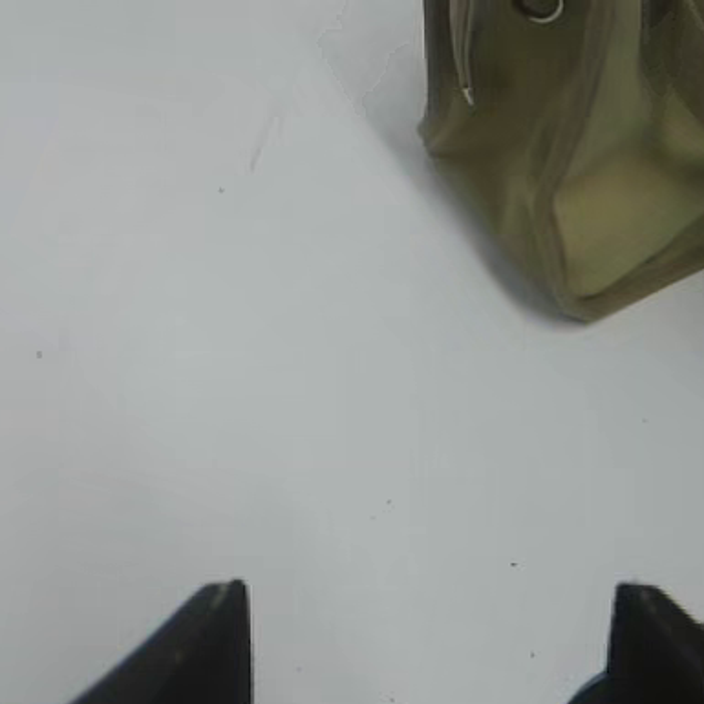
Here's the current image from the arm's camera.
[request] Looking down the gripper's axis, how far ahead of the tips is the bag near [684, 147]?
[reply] 0.307 m.
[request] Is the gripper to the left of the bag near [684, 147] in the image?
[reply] Yes.
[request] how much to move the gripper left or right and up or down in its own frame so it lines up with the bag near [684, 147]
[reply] Right: 0.115 m, then up: 0.038 m.
